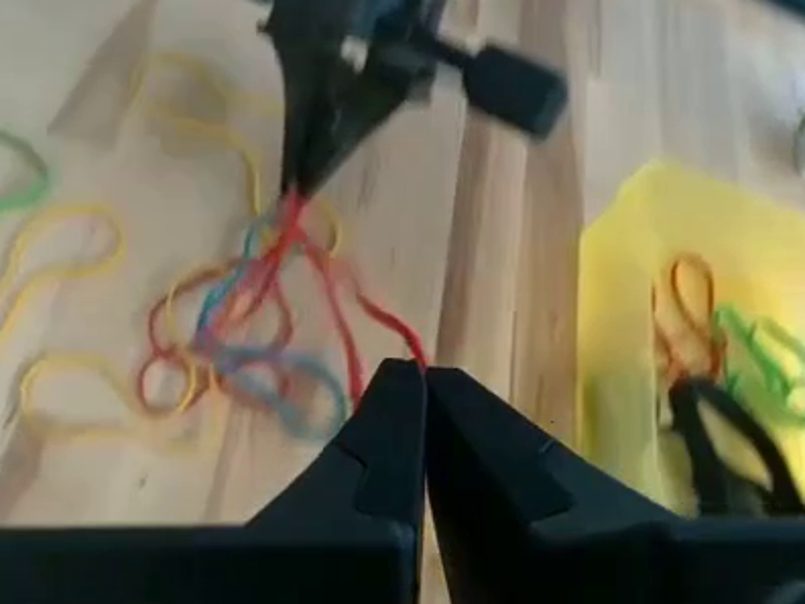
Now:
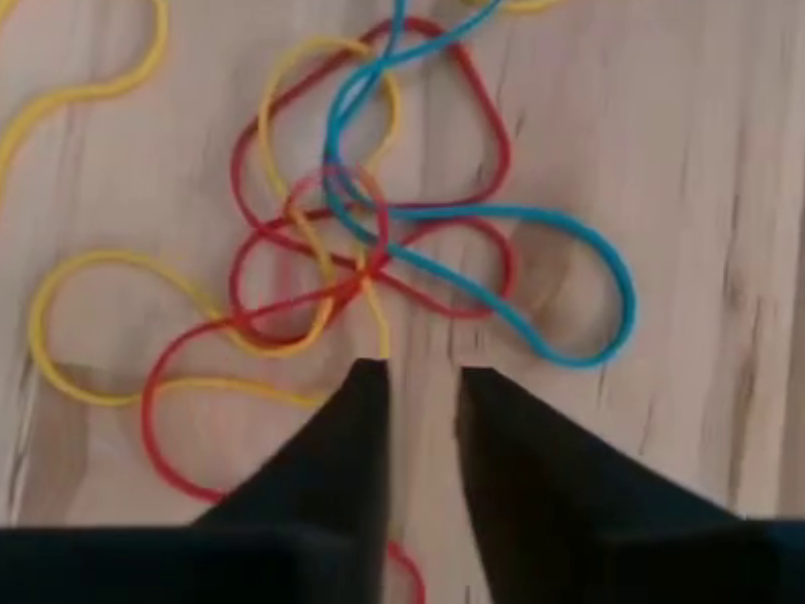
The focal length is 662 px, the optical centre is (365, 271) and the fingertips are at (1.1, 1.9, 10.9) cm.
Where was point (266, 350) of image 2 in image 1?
[152, 418]
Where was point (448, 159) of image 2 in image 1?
[260, 330]
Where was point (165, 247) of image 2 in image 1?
[102, 357]
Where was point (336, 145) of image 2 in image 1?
[206, 315]
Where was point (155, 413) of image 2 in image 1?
[83, 448]
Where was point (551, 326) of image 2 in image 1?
[304, 419]
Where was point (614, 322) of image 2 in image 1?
[336, 420]
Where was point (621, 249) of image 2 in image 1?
[343, 384]
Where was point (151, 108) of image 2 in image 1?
[108, 286]
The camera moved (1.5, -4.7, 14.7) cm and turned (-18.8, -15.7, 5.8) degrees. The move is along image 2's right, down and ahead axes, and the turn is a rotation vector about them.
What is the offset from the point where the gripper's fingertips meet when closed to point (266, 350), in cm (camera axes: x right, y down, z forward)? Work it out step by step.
Match in image 1: (152, 418)
Lens distortion: small
Corrected for the turn = (152, 418) rotated by (18.8, 15.7, -5.8) degrees = (348, 206)
Parallax in y = 206 − 350 = -144 px
Pixels from centre = 206 − 271 = -65 px
Depth = (focal length × move down − pixels from centre × move ahead) / parallax = (662 × (-4.7) − (-65) × 14.7) / (-144) = (-3111.4 − (-955.5)) / (-144) = -2155.9 / (-144) = 15.0 cm
Right of the camera = (x − centre x) × depth / focal length = (266 − 365) × 15.0 / 662 = -2.2 cm
Down from the camera = (y − centre y) × depth / focal length = (350 − 271) × 15.0 / 662 = 1.8 cm
Offset = (right, down, depth) − fingertips = (-2.2, 1.8, 15.0) − (1.1, 1.9, 10.9) = (-3.3, -0.1, 4.1) cm
Would the fingertips close on that exact spot? no
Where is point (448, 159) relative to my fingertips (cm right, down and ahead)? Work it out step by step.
Match in image 1: (260, 330)
Lens distortion: small
Corrected for the turn = (260, 330) rotated by (18.8, 15.7, -5.8) degrees = (439, 110)
Parallax in y = 110 − 159 = -49 px
Pixels from centre = 110 − 271 = -161 px
Depth = (focal length × move down − pixels from centre × move ahead) / parallax = (662 × (-4.7) − (-161) × 14.7) / (-49) = (-3111.4 − (-2366.7)) / (-49) = -744.7 / (-49) = 15.2 cm
Right of the camera = (x − centre x) × depth / focal length = (448 − 365) × 15.2 / 662 = 1.9 cm
Down from the camera = (y − centre y) × depth / focal length = (159 − 271) × 15.2 / 662 = -2.6 cm
Offset = (right, down, depth) − fingertips = (1.9, -2.6, 15.2) − (1.1, 1.9, 10.9) = (0.8, -4.5, 4.3) cm
Would the fingertips close on that exact spot? no
